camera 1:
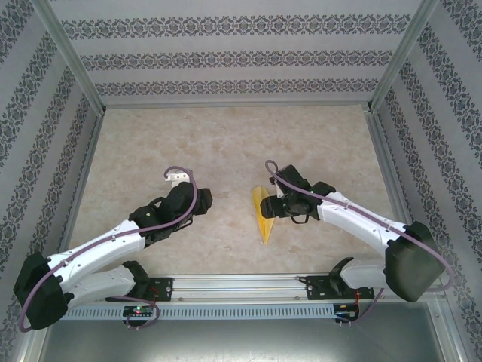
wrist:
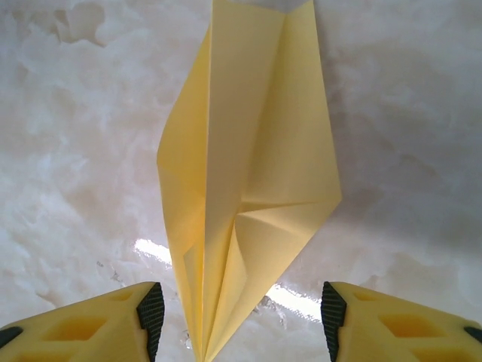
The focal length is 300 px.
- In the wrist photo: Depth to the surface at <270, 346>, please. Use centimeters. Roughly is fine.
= 17
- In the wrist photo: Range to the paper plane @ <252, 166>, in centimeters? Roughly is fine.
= 16
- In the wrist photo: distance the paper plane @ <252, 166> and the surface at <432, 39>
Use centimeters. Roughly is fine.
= 11
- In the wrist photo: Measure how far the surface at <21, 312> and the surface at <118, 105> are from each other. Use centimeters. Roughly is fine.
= 17
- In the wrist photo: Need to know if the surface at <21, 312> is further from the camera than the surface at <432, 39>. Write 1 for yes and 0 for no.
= 1
